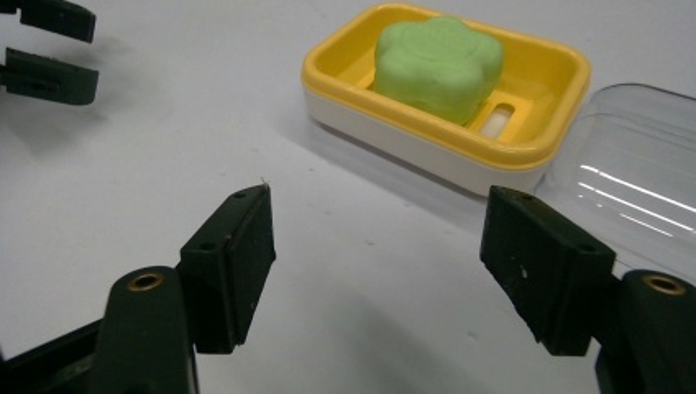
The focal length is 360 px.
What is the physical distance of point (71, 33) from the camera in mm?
248

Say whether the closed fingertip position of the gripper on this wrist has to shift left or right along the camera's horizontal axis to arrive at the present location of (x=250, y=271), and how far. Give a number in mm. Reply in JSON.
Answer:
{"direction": "left", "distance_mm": 31}

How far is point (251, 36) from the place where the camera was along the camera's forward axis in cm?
27.4

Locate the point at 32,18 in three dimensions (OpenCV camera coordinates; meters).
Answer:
(-0.212, -0.119, 0.239)

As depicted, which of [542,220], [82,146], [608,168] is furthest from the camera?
[82,146]

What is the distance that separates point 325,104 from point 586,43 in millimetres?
195

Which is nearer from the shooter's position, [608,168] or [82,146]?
[608,168]

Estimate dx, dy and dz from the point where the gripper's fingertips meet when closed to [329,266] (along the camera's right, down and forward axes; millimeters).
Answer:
(-17, 23, 41)

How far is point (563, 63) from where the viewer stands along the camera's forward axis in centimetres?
17.9

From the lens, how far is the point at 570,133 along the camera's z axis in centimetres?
19.0

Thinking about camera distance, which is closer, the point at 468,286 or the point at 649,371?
the point at 649,371

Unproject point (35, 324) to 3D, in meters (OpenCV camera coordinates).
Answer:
(-0.127, 0.052, 0.145)

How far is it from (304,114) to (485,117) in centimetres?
10.3

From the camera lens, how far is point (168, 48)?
270 mm

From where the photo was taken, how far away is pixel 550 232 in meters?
0.074

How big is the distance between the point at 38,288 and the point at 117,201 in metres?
0.049

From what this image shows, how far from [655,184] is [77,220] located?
280mm

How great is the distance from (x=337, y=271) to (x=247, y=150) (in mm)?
91

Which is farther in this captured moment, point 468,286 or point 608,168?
point 608,168

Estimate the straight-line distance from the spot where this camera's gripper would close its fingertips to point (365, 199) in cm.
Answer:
6.1

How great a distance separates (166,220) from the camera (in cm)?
17.3

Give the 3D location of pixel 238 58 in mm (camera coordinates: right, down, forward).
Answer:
(-78, -100, 257)

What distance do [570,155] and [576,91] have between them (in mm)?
36

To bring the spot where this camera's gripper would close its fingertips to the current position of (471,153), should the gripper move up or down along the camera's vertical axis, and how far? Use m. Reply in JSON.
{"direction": "up", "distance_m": 0.024}

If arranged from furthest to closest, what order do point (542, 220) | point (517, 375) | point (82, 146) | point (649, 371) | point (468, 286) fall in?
point (82, 146)
point (468, 286)
point (517, 375)
point (542, 220)
point (649, 371)

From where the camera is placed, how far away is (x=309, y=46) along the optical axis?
261 millimetres

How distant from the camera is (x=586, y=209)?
162 mm
